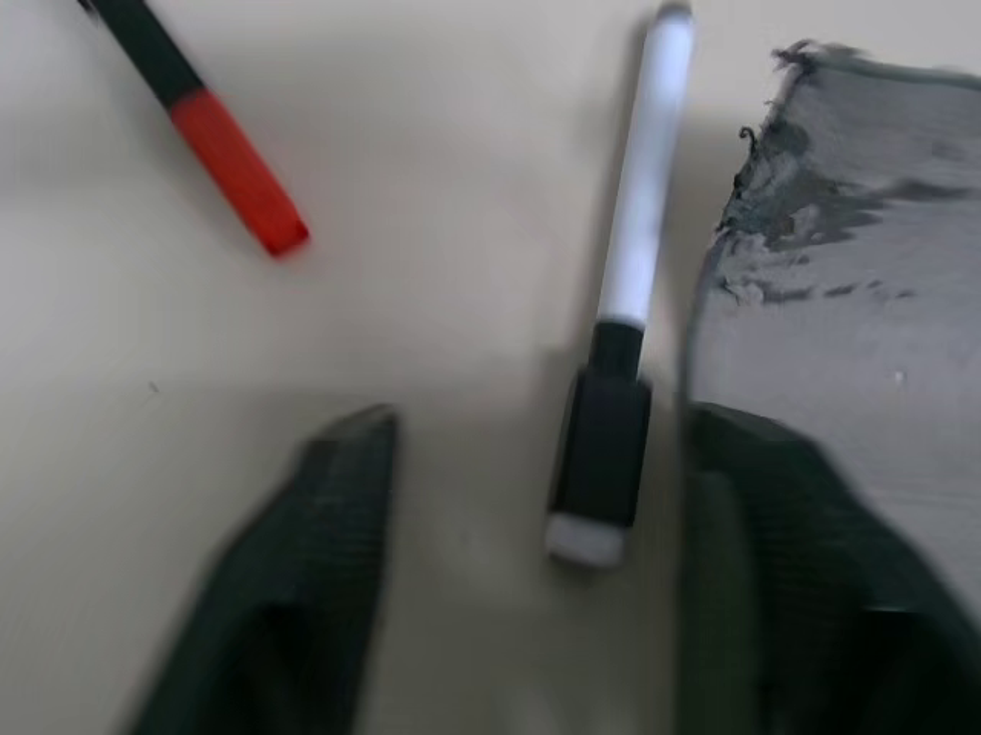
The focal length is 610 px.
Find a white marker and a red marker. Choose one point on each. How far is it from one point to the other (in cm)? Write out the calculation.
White marker: pixel (636, 230), depth: about 11.6 cm
Red marker: pixel (216, 138), depth: about 12.2 cm
Gap in the image plane: about 8.6 cm
Depth gap = 12.2 - 11.6 = 0.6 cm
Total distance = sqrt(gap in the image plane^2 + depth gap^2) = sqrt(8.6^2 + 0.6^2) = 8.6 cm
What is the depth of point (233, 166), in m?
0.12
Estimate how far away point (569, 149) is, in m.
0.13
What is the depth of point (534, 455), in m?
0.11
